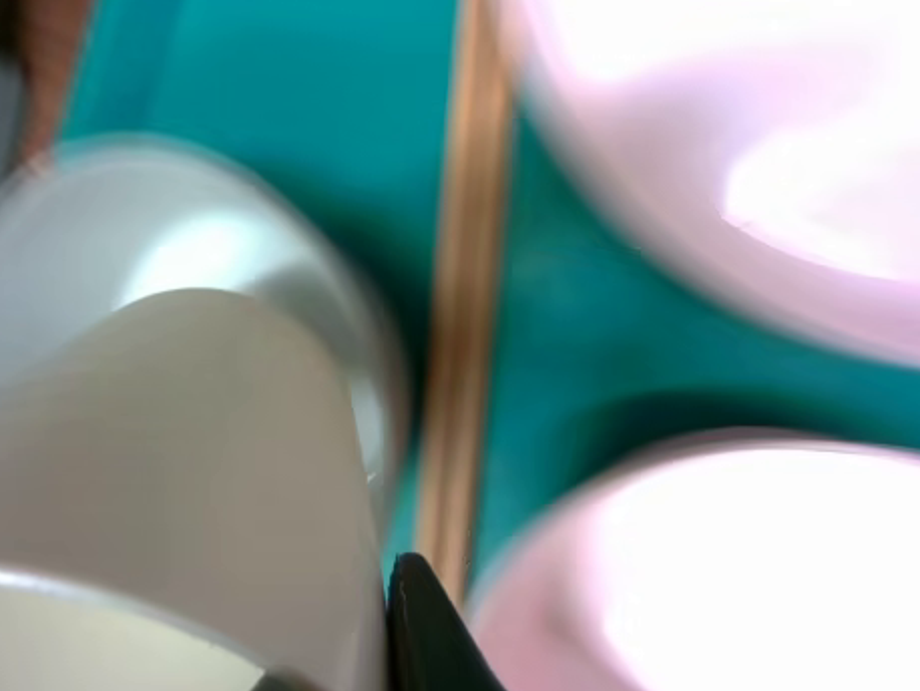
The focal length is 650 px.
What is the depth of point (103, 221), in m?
0.168
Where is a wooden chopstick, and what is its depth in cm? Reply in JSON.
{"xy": [479, 117], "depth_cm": 14.7}
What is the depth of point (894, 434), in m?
0.133
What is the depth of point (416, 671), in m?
0.061
